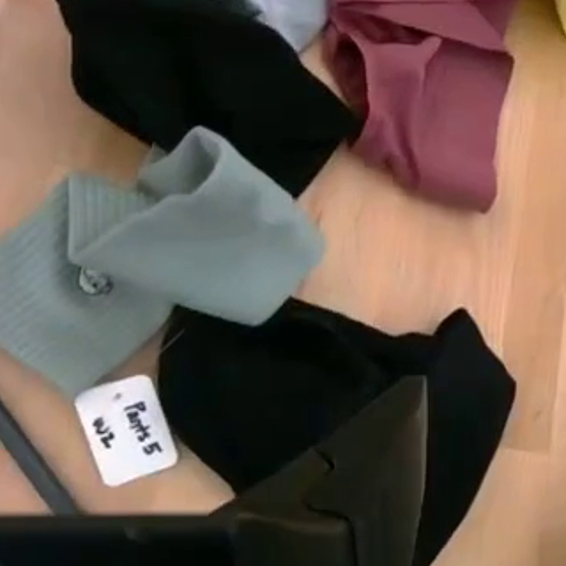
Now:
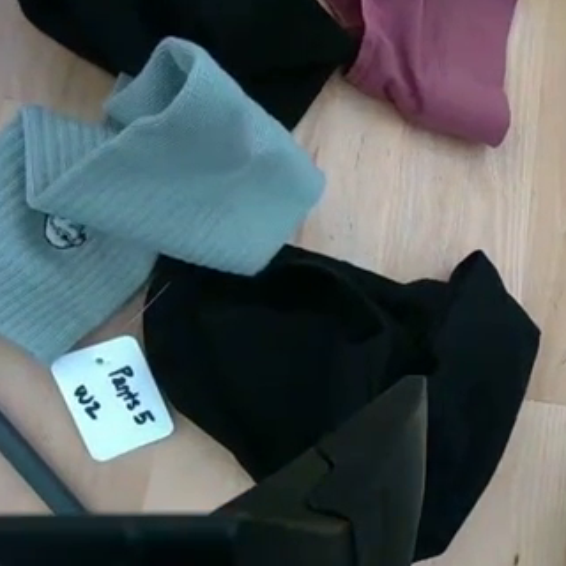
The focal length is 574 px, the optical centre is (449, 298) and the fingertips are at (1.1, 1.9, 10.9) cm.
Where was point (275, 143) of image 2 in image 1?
[285, 215]
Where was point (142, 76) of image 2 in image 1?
[174, 155]
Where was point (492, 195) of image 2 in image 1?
[478, 257]
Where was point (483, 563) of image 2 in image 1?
out of view
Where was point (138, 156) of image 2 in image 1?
[169, 224]
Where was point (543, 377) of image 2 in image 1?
[518, 427]
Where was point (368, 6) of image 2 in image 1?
[373, 89]
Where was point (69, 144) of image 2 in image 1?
[107, 207]
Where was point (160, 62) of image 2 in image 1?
[190, 146]
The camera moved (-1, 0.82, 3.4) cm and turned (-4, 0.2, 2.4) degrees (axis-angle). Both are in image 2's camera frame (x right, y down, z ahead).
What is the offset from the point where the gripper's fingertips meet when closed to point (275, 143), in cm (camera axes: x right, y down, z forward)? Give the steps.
Match in image 1: (285, 215)
Lens distortion: small
Without the rotation = (285, 215) rotated by (4, -0.2, -2.4) degrees = (277, 181)
Shift in y = 181 - 143 = 38 px
Pixels from centre = 181 - 298 = -117 px
Depth = (focal length × move down - pixels from centre × move ahead) / shift = (574 × 0.82 - (-117) × 3.4) / 38 = (470.68 - (-397.8)) / 38 = 868.48 / 38 = 22.9 cm
Right of the camera = (x - centre x) × depth / focal length = (275 - 449) × 22.9 / 574 = -6.9 cm
Down from the camera = (y - centre y) × depth / focal length = (143 - 298) × 22.9 / 574 = -6.2 cm
From the fingertips = (right, down, depth) - fingertips = (-6.9, -6.2, 22.9) - (1.1, 1.9, 10.9) = (-8.0, -8.1, 12.0) cm
If I closed now, would that point be between the fingertips? no
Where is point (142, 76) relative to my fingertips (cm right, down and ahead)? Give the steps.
Match in image 1: (174, 155)
Lens distortion: small
Without the rotation = (174, 155) rotated by (4, -0.2, -2.4) degrees = (159, 123)
Shift in y = 123 - 76 = 47 px
Pixels from centre = 123 - 298 = -175 px
Depth = (focal length × move down - pixels from centre × move ahead) / shift = (574 × 0.82 - (-175) × 3.4) / 47 = (470.68 - (-595)) / 47 = 1065.68 / 47 = 22.7 cm
Right of the camera ≈ -12.3 cm
Down from the camera ≈ -8.9 cm
From the fingertips = (right, down, depth) - fingertips = (-12.3, -8.9, 22.7) - (1.1, 1.9, 10.9) = (-13.4, -10.8, 11.8) cm
If I closed now, would that point be between the fingertips? no
